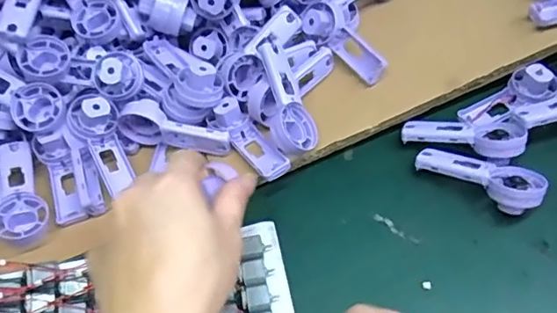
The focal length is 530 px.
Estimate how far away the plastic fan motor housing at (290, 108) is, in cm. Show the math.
Opposite edges: (259, 47), (303, 153)
Actual size: about 9.3 cm
Apparent size = sqrt((303 - 259)^2 + (153 - 47)^2) = 115 px
Distance = focal length * actual size / apparent size = 530 * 9.3 / 115 = 42.9 cm
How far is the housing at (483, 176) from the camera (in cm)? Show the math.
Opposite edges: (414, 162), (543, 199)
Actual size: about 10.3 cm
Apparent size = sqrt((543 - 414)^2 + (199 - 162)^2) = 134 px
Distance = focal length * actual size / apparent size = 530 * 10.3 / 134 = 40.7 cm
